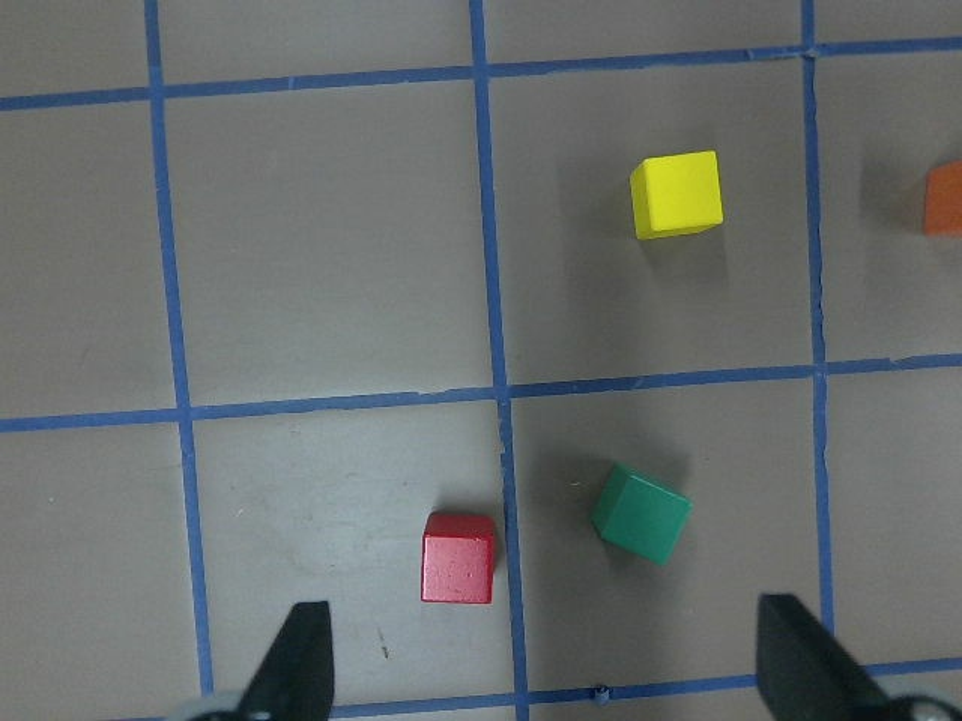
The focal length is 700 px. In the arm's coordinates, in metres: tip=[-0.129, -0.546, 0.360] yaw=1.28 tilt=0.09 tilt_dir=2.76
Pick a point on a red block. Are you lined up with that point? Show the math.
Red block: at (459, 541)
Spot straight below the gripper: (502, 428)
Gap right in the image ≈ -0.032 m
Gap up in the image ≈ -0.071 m
Image right, in the arm's axes = (cos(yaw), sin(yaw)) = (cos(1.28), sin(1.28)) = (0.287, 0.958)
Image up, in the arm's axes = (-sin(yaw), cos(yaw)) = (-0.958, 0.287)
Move = gap right × image right + gap up × image up = -0.032 × (0.287, 0.958) + (-0.071) × (-0.958, 0.287) = (0.059, -0.051) m
New position = tip + move = (-0.129, -0.546) + (0.059, -0.051) = (-0.070, -0.597) m
Distance to move = √(0.059² + (-0.051)²) = 0.078 m
Lined up (within 0.02 m)? 0.078 ≥ 0.02, so no
